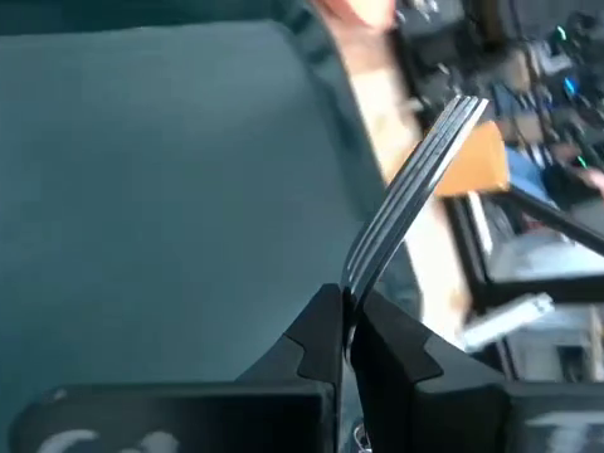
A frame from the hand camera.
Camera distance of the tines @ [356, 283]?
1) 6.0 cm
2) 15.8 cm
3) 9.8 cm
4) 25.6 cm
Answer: 3
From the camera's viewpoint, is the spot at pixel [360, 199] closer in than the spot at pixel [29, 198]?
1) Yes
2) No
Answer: 2
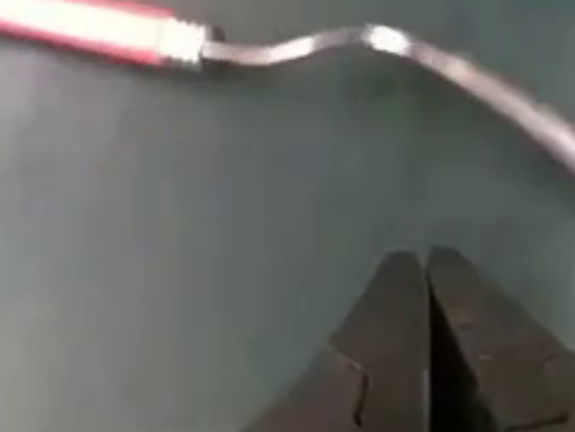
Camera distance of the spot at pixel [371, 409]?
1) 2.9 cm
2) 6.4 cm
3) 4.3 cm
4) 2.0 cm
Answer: 2
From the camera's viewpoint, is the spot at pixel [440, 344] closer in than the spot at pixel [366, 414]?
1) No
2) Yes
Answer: 1
